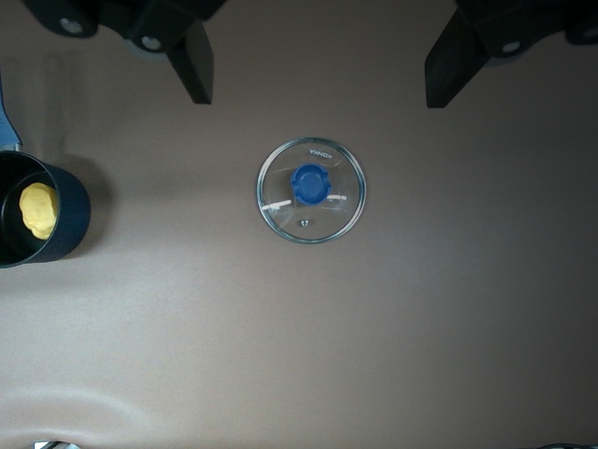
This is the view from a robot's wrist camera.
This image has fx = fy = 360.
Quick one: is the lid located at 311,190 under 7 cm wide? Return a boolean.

false

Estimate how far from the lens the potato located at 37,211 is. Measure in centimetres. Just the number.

54.6

